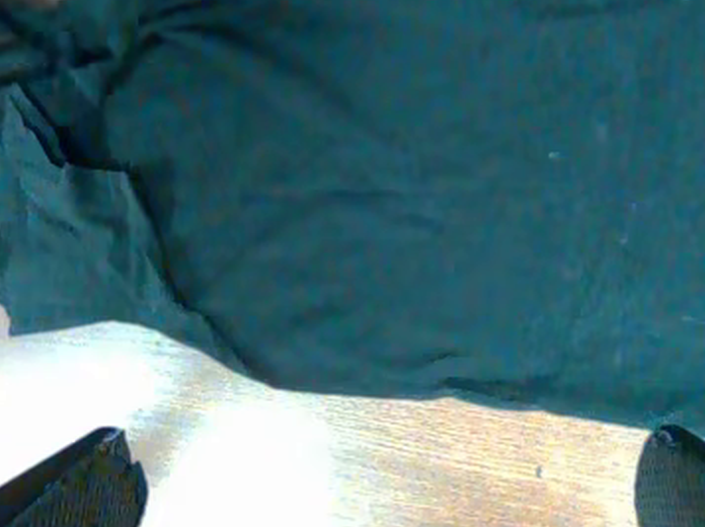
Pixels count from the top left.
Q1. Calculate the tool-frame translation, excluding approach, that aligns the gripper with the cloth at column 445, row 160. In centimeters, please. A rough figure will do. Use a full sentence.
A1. The in-plane displacement from the gripper axis to the cloth at column 445, row 160 amounts to 3cm right and 4cm down.

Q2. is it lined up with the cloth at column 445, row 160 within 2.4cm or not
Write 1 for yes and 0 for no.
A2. 0

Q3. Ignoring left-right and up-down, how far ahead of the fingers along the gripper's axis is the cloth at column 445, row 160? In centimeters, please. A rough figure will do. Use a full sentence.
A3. Measured along the approach axis, the fingertips are short of the cloth at column 445, row 160 by 25cm.

